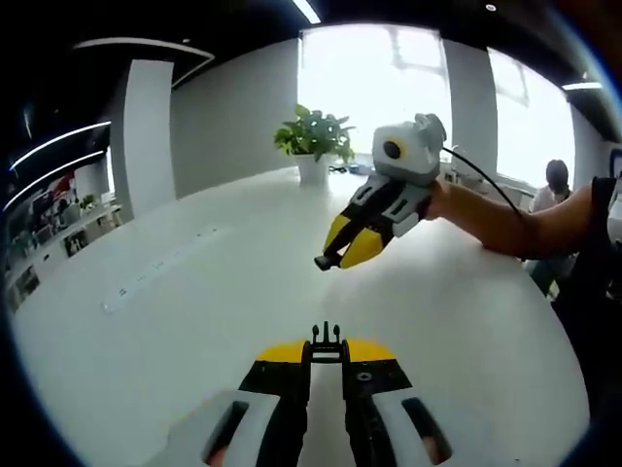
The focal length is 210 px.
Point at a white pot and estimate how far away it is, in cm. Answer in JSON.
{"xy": [314, 172], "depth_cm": 85.0}
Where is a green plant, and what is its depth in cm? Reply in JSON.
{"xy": [316, 133], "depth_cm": 76.7}
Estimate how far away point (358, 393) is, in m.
0.059
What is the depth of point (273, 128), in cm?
206.2
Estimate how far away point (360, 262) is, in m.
0.202
